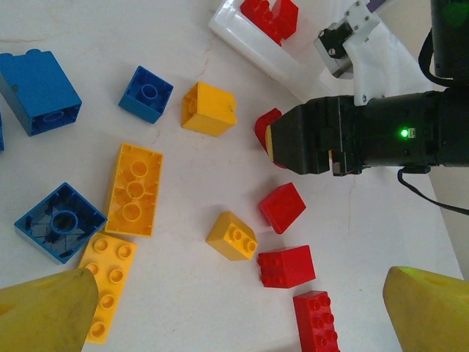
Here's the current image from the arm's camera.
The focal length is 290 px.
Prompt: lateral offset of the yellow brick located at (231,237) from the gripper fingers? Roughly is fine. Reply in plain English.
Response: The left-right offset of the yellow brick located at (231,237) with respect to the end effector is 5 mm to the left.

Prompt: Aligning with the yellow lego located at (209,106). Lateral correction? Vertical correction? Roughly is fine. Reply in plain English.
Response: Aiming the tool tip at the yellow lego located at (209,106) without moving forward requires 25 mm to the left and 18 mm up.

Prompt: What distance is the yellow lego located at (209,106) from the camera at? Roughly is fine. Reply in plain English.
Response: The distance from the camera to the yellow lego located at (209,106) comes out to 248 mm.

Prompt: What is the distance between the camera and the yellow brick located at (231,237)? Roughly is fine. Reply in plain English.
Response: In camera coordinates, the yellow brick located at (231,237) has a depth of 226 mm.

